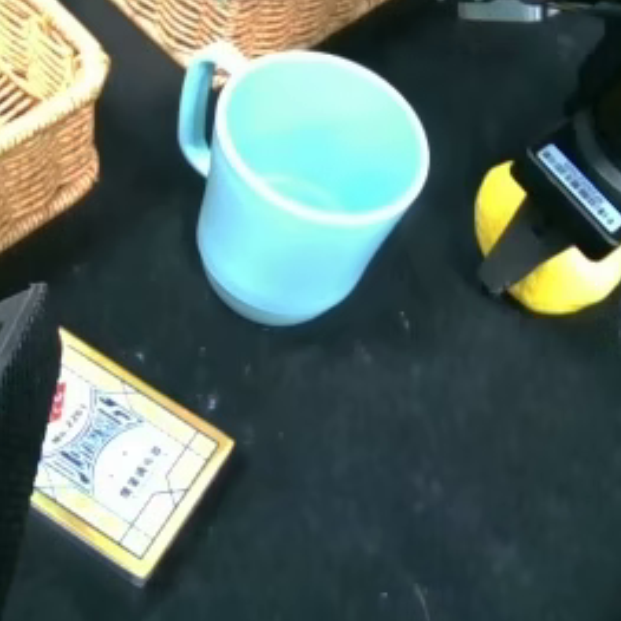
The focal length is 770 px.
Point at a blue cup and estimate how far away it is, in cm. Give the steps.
Pixel: (310, 164)
Endpoints: (288, 323), (310, 53)
Apparent size = √((310 − 288)² + (323 − 53)²) = 271 px
Physical size ≈ 11.1 cm
Distance from the camera = focal length × physical size / apparent size = 770 × 11.1 / 271 = 31.5 cm
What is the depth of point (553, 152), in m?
0.301
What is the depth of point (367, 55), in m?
0.437
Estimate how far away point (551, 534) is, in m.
0.321
